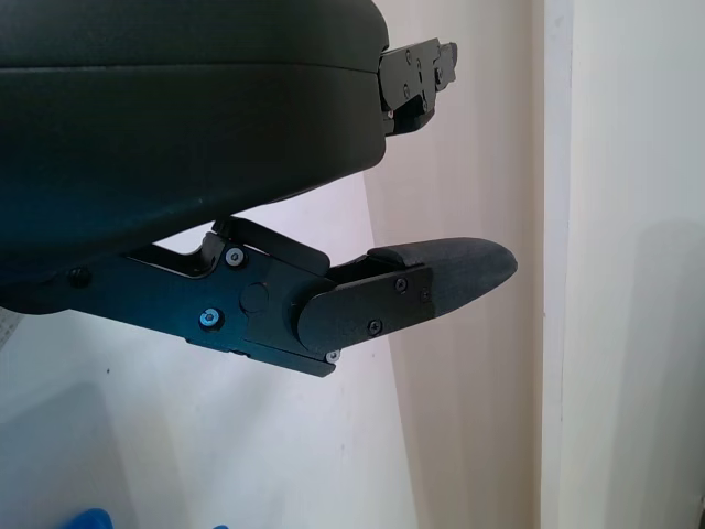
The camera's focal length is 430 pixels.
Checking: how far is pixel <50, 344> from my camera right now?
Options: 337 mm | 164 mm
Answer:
164 mm
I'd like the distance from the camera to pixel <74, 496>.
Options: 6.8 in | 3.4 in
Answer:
6.8 in
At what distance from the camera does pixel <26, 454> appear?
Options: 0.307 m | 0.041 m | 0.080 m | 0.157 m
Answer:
0.157 m
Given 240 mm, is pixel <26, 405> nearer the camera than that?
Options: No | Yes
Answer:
Yes
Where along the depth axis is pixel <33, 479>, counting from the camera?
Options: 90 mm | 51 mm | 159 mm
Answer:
159 mm
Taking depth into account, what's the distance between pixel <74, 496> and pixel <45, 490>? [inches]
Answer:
0.5 in
